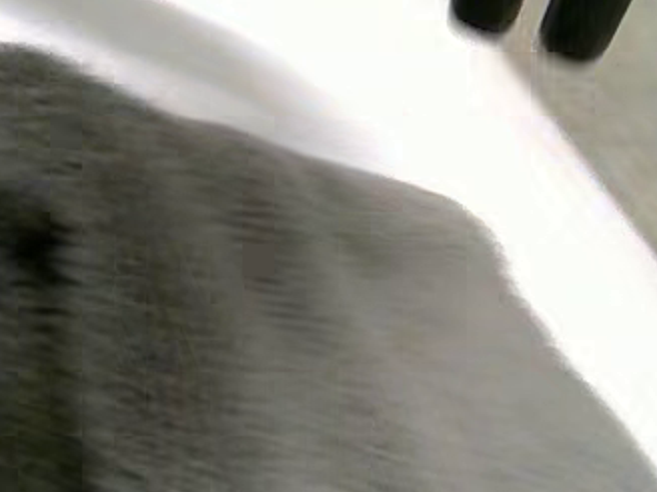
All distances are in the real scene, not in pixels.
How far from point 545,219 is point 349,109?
18.6 cm

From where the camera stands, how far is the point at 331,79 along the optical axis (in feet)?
1.571

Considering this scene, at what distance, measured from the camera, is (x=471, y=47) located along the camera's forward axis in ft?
2.515

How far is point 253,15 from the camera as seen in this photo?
463 mm

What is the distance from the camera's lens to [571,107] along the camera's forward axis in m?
0.785

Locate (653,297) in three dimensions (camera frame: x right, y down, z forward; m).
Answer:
(0.249, 0.038, 0.629)

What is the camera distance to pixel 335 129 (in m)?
0.434

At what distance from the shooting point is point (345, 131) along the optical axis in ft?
1.446

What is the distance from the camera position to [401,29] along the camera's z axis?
0.649 metres

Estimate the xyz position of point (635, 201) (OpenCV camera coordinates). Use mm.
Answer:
(277, -42, 736)

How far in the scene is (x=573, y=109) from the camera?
2.569ft

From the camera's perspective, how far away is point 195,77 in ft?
1.224

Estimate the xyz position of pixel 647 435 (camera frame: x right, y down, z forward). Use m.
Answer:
(0.170, 0.101, 0.440)

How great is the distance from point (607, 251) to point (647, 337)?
0.094 m
